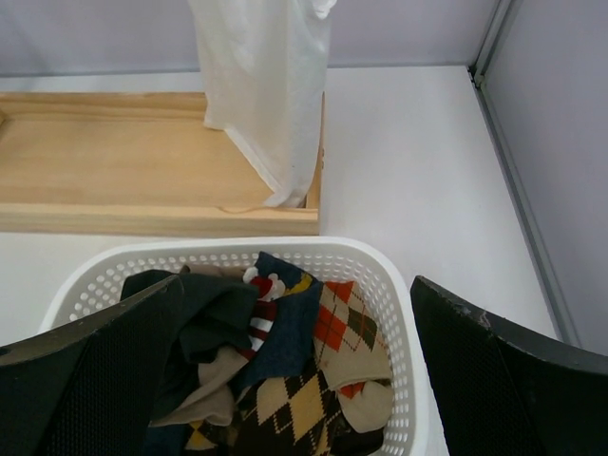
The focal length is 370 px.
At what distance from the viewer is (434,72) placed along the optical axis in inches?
26.40

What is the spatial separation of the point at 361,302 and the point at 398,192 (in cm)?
19.6

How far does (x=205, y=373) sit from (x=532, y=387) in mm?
324

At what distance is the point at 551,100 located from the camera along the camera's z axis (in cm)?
48.8

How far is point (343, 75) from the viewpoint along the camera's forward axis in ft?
2.216

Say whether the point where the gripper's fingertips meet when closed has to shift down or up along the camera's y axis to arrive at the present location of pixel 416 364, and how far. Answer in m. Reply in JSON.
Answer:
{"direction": "down", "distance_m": 0.091}

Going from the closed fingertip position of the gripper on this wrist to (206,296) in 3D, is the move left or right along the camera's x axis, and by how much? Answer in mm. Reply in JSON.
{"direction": "left", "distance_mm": 83}

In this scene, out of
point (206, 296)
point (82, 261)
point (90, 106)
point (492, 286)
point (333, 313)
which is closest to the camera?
point (206, 296)

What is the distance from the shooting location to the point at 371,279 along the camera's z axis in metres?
0.395

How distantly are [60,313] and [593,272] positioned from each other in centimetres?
57.0

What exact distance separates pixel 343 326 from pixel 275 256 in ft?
0.342

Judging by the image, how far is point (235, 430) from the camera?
35.0 cm

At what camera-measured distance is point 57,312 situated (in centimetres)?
36.1

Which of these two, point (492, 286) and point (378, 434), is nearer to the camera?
point (378, 434)

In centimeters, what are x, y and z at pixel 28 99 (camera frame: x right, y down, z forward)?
(-45.2, -21.6, 60.3)

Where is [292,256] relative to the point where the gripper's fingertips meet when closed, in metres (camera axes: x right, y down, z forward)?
(-0.009, 0.007, 0.256)

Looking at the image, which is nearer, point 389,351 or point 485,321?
point 485,321

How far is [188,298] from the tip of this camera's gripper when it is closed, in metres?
0.214

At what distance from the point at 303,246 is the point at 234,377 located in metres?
0.147

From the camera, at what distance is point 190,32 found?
0.670m

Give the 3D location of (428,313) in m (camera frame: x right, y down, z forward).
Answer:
(0.043, 0.028, 0.129)

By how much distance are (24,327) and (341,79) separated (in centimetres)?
60.7

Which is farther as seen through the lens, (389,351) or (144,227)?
(144,227)

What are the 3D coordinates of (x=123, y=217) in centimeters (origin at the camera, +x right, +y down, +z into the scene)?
(-22.9, -1.8, 47.2)

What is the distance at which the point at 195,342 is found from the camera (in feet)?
1.075

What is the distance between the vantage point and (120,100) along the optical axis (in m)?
0.594

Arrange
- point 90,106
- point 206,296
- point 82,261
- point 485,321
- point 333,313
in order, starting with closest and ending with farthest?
point 485,321 → point 206,296 → point 333,313 → point 82,261 → point 90,106
